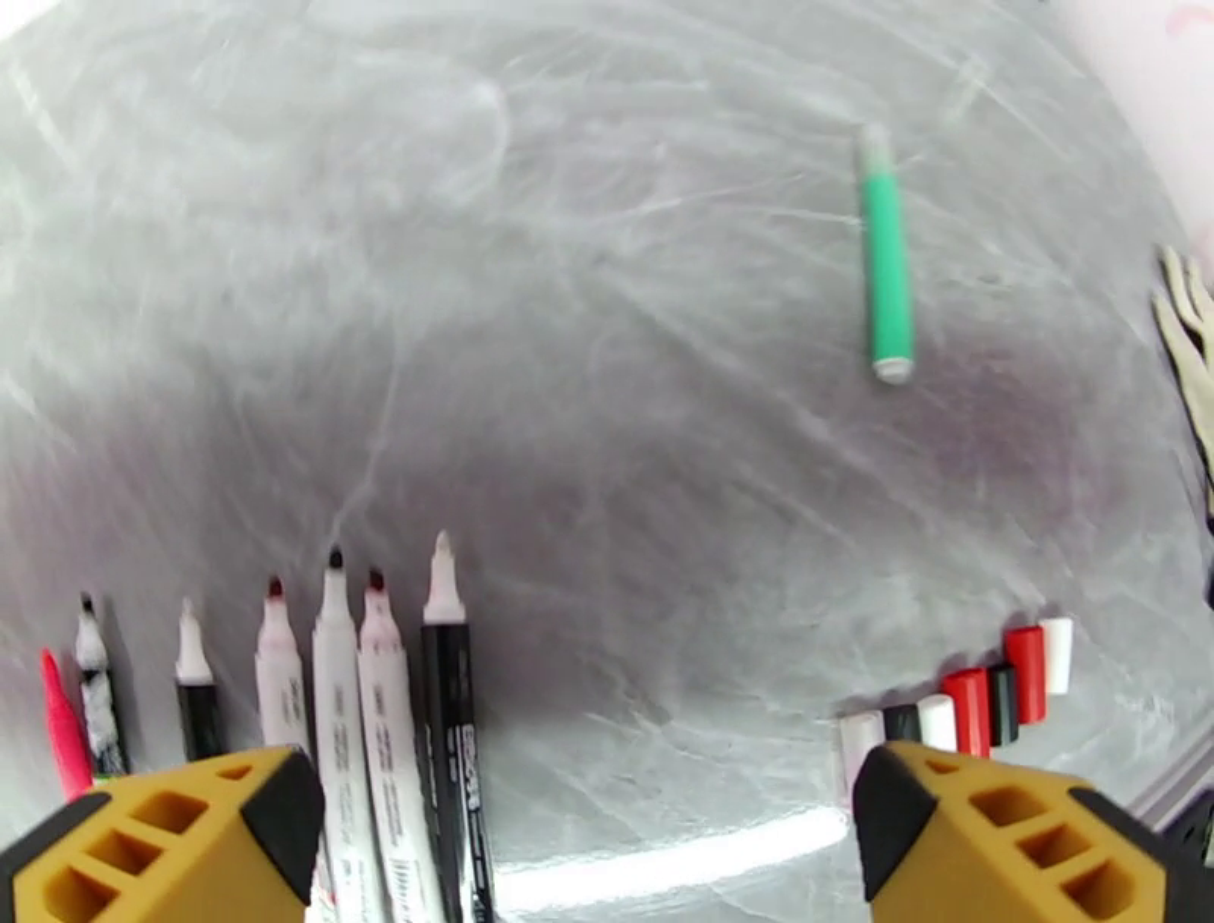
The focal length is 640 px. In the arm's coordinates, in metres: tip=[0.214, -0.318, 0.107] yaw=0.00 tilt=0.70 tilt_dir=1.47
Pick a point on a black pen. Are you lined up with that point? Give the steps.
Black pen: pixel (465, 873)
Where the gripper would land if it went straight down: (567, 707)
Offset right in the image ≈ -0.033 m
Offset up in the image ≈ -0.056 m
Image right, in the arm's axes = (cos(yaw), sin(yaw)) = (cos(0.00), sin(0.00)) = (1.000, 0.000)
Image up, in the arm's axes = (-sin(yaw), cos(yaw)) = (0.000, 1.000)
Move = offset right × image right + offset up × image up = -0.033 × (1.000, 0.000) + (-0.056) × (0.000, 1.000) = (-0.033, -0.056) m
New position = tip + move = (0.214, -0.318) + (-0.033, -0.056) = (0.181, -0.374) m
Length of the move = √((-0.033)² + (-0.056)²) = 0.065 m
Lined up (within 0.02 m)? 0.065 ≥ 0.02, so no
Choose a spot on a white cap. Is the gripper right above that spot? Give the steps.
White cap: pixel (1059, 629)
Where the gripper would land if it went straight down: (567, 707)
Offset right in the image ≈ 0.197 m
Offset up in the image ≈ 0.012 m
Image right, in the arm's axes = (cos(yaw), sin(yaw)) = (cos(0.00), sin(0.00)) = (1.000, 0.000)
Image up, in the arm's axes = (-sin(yaw), cos(yaw)) = (0.000, 1.000)
Move = offset right × image right + offset up × image up = 0.197 × (1.000, 0.000) + 0.012 × (0.000, 1.000) = (0.197, 0.012) m
New position = tip + move = (0.214, -0.318) + (0.197, 0.012) = (0.411, -0.306) m
Length of the move = √(0.197² + 0.012²) = 0.197 m
Lined up (within 0.02 m)? 0.197 ≥ 0.02, so no
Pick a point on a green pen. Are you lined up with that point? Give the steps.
Green pen: pixel (891, 311)
Where the gripper would land if it went straight down: (567, 707)
Offset right in the image ≈ 0.121 m
Offset up in the image ≈ 0.138 m
Image right, in the arm's axes = (cos(yaw), sin(yaw)) = (cos(0.00), sin(0.00)) = (1.000, 0.000)
Image up, in the arm's axes = (-sin(yaw), cos(yaw)) = (0.000, 1.000)
Move = offset right × image right + offset up × image up = 0.121 × (1.000, 0.000) + 0.138 × (0.000, 1.000) = (0.121, 0.138) m
New position = tip + move = (0.214, -0.318) + (0.121, 0.138) = (0.335, -0.180) m
Length of the move = √(0.121² + 0.138²) = 0.184 m
Lined up (within 0.02 m)? 0.184 ≥ 0.02, so no
